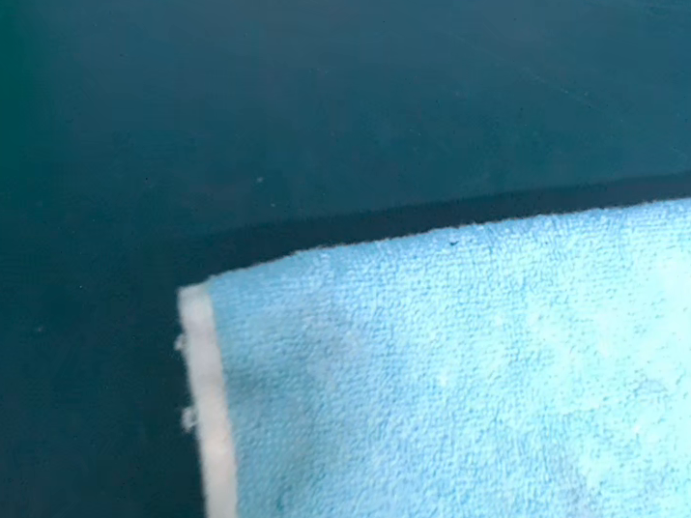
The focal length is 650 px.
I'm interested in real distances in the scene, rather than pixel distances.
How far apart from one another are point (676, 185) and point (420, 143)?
79 mm

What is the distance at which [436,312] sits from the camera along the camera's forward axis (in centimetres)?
16.7

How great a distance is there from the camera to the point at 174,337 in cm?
16.3

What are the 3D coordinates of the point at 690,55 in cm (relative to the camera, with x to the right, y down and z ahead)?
(10.9, -5.9, 19.4)

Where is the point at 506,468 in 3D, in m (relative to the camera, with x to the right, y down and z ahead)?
(0.042, 0.049, 0.166)

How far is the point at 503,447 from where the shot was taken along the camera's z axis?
166 mm

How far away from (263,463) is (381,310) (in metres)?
0.044

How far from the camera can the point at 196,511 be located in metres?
0.159

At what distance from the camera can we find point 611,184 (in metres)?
0.184

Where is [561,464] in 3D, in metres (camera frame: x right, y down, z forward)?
(0.056, 0.049, 0.167)

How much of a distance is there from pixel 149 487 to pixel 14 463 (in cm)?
3.0

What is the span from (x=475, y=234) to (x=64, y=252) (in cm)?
10.4

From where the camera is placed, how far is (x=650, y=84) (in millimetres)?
190

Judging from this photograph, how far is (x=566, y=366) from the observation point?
0.556ft

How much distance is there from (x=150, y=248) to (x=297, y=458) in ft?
0.197

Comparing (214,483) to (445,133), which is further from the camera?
(445,133)

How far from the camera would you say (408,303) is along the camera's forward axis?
6.55 inches

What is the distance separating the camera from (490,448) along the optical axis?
16.5 cm

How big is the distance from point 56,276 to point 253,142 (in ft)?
0.186
